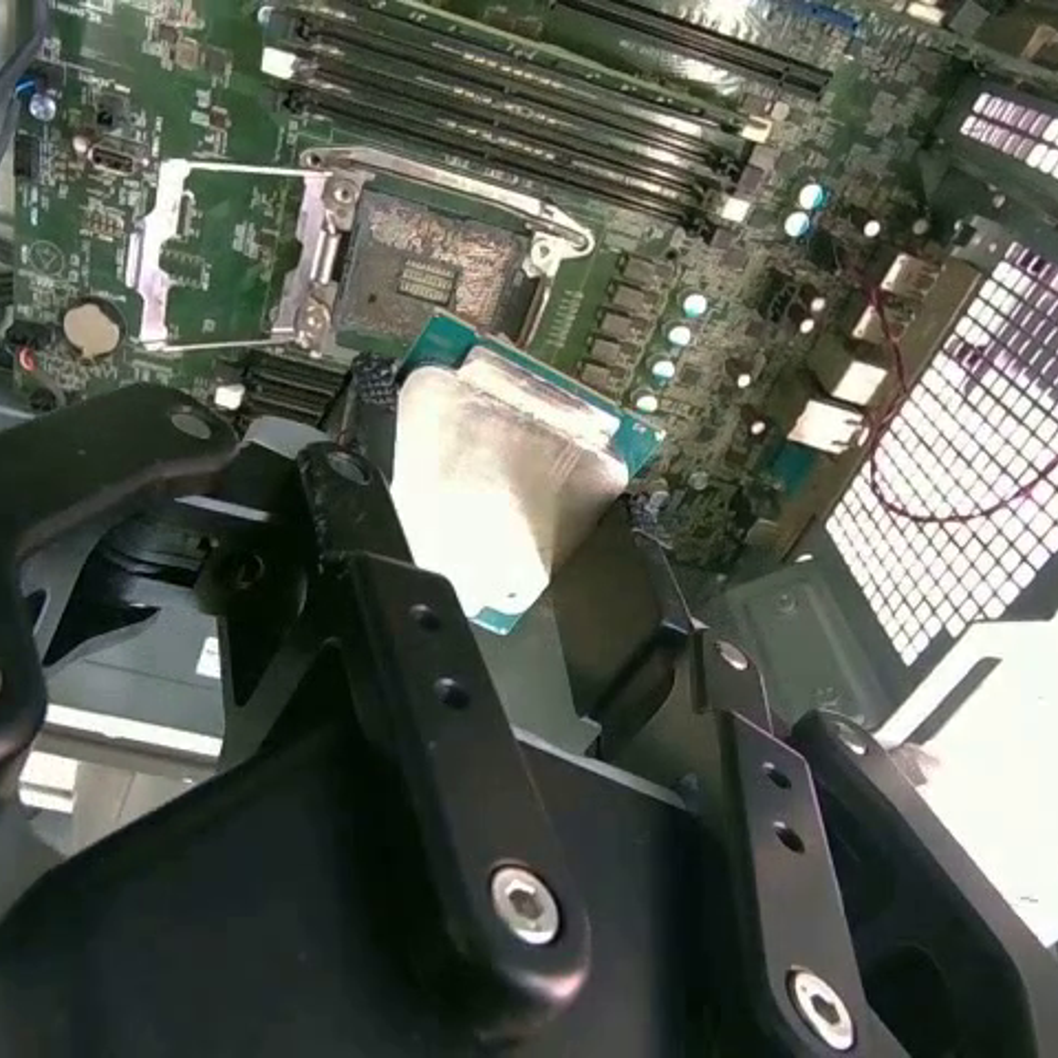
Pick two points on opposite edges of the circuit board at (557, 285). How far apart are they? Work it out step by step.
Actual size ≈ 29.9 cm
Edge pixels: (18, 285), (862, 285)
Apparent size = 862 - 18 = 844 px
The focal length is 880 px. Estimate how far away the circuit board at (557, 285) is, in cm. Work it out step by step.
Distance = focal length * actual size / apparent size = 880 * 29.9 / 844 = 31.2 cm
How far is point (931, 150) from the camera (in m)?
0.280
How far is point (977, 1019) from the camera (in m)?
0.084
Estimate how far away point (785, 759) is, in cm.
9.6
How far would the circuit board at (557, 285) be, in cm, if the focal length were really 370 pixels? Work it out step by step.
Distance = focal length * actual size / apparent size = 370 * 29.9 / 844 = 13.1 cm
